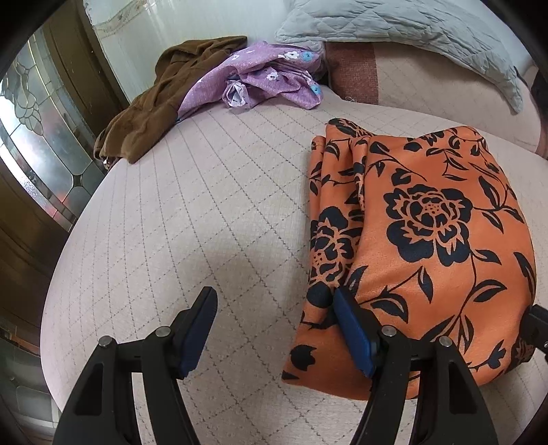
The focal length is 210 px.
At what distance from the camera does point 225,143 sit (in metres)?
0.30

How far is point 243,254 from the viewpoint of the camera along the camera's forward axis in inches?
7.43

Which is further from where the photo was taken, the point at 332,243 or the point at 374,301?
the point at 332,243

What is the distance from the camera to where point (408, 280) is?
0.10 meters

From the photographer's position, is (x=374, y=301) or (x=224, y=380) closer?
(x=374, y=301)

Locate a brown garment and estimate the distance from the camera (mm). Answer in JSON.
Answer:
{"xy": [150, 113], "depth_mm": 344}

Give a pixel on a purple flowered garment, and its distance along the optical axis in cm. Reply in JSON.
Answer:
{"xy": [260, 79], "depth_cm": 29.0}

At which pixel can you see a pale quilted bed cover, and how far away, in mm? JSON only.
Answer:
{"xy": [205, 212], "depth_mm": 227}

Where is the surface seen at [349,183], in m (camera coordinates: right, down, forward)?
(0.061, -0.042, 0.158)

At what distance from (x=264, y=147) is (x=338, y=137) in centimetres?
12.1

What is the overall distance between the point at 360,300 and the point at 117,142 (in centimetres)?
54.7

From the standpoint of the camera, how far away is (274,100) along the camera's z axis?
1.149 ft

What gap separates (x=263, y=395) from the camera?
0.12m

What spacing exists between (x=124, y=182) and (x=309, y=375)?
424mm

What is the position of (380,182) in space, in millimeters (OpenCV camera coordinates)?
(76, -37, 133)

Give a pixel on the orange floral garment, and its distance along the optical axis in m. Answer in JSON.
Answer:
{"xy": [421, 239], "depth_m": 0.104}

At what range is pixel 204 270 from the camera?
7.35 inches

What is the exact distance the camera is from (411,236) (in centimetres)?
10.7

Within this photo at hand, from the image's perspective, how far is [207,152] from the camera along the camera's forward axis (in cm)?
30.1

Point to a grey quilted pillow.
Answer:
[411, 30]

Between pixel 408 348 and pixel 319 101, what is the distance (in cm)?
37.4

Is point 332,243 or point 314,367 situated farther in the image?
point 332,243
